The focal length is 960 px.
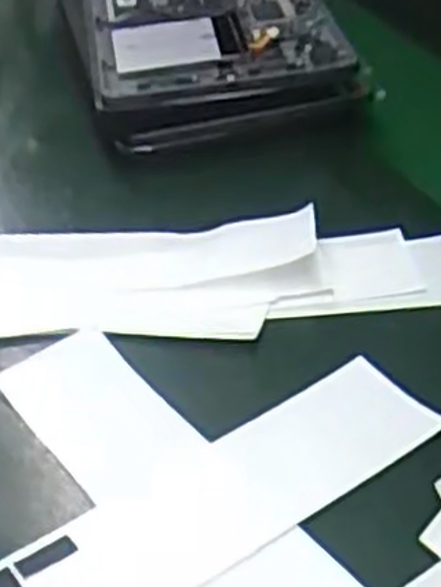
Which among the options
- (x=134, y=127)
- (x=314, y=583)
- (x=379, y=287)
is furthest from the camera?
(x=134, y=127)

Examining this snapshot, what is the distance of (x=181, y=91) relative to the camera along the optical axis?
620mm

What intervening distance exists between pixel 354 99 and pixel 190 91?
0.354 feet

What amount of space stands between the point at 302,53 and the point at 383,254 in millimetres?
180

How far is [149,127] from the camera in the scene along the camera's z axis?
2.034 feet

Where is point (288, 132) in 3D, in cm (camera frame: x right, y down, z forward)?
(4.5, -10.6, 64.3)

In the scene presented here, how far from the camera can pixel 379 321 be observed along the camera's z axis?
19.18 inches

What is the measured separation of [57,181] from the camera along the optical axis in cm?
64.6

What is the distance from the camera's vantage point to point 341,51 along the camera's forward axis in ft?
2.080

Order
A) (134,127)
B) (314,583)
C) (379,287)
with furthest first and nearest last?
(134,127) > (379,287) > (314,583)

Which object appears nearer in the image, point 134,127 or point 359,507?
point 359,507

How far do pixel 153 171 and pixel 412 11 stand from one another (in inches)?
14.58

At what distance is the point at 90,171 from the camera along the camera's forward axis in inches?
25.63

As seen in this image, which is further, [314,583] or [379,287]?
[379,287]

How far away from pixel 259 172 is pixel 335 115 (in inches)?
2.43

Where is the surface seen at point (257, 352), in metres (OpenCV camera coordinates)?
(0.018, 0.029, 0.472)

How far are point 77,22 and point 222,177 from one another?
7.41 inches

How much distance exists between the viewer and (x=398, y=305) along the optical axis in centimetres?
49.7

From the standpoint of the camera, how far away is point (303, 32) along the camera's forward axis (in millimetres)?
672

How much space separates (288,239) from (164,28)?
9.36 inches

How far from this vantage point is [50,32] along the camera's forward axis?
0.952 meters

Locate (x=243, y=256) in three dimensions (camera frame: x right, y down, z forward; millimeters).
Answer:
(12, -20, 529)
